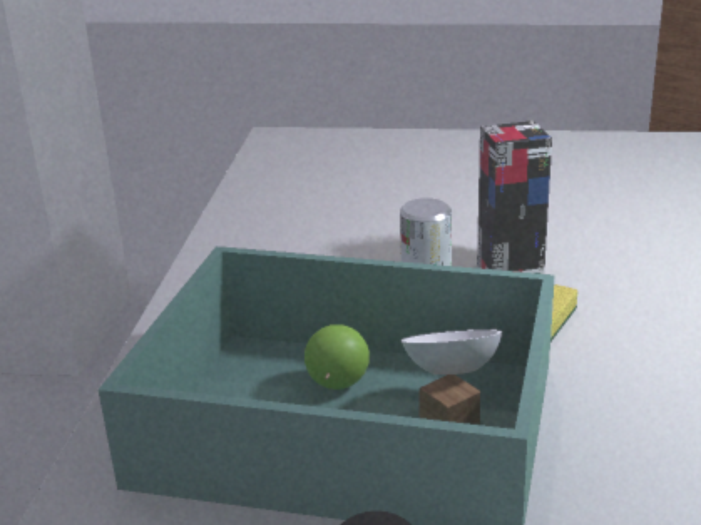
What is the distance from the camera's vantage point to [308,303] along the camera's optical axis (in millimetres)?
1197

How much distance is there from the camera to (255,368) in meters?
1.182

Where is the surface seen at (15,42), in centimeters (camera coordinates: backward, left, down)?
(-216.3, 70.0, -46.1)

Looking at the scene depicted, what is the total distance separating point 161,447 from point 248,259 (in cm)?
29.3

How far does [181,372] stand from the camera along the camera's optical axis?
110.7 centimetres

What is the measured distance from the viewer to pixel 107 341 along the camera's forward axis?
105.33 inches

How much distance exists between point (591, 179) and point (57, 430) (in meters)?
1.380

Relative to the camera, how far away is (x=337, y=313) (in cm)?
119.4

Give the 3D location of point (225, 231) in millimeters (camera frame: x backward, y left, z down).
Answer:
(-1518, 187, -46)

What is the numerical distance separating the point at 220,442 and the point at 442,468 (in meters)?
0.210

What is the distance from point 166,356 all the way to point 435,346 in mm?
284

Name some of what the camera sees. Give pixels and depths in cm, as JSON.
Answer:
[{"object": "block", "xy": [450, 400], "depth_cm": 101.0}, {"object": "can", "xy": [425, 231], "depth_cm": 125.6}, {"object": "box", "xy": [514, 198], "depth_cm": 128.2}]

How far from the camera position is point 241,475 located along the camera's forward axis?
37.70 inches

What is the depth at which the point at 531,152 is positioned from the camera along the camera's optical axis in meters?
1.257

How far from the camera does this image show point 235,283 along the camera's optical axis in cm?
121.1
